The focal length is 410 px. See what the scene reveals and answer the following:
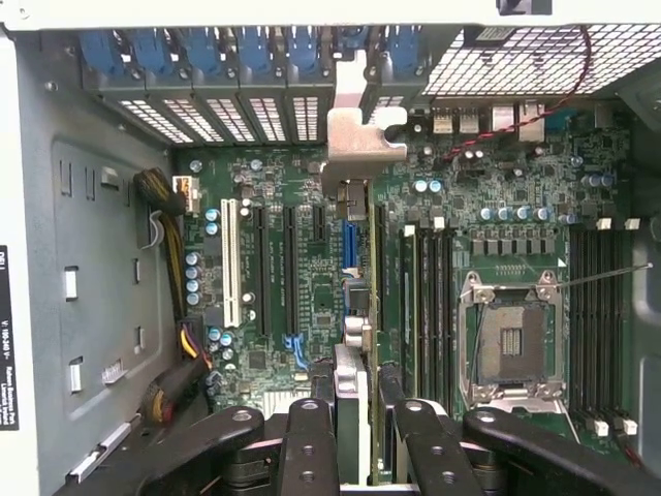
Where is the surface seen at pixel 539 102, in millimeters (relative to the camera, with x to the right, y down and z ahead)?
(136, -97, 260)

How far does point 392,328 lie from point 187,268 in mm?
149

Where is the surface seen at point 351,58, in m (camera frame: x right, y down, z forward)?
(0.010, -0.085, 0.176)

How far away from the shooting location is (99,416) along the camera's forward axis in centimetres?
18.2

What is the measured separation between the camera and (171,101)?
190 millimetres

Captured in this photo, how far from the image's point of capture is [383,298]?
287 mm

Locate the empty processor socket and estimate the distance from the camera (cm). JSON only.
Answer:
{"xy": [513, 346], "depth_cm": 29.1}

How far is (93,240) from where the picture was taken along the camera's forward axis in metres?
0.183

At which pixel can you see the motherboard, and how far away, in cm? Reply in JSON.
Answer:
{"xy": [310, 270], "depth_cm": 28.6}

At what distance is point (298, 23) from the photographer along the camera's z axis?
134mm

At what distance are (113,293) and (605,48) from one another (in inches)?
10.45

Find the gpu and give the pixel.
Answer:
[356,311]

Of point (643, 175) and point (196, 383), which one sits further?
point (643, 175)

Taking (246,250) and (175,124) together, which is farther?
(246,250)

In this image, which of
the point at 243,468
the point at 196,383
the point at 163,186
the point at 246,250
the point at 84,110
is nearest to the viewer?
the point at 243,468

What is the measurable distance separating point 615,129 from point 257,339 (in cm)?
29.8

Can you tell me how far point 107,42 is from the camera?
0.518ft

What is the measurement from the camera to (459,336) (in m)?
0.289

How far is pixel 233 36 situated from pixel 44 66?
0.237 ft

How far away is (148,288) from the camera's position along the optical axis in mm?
241
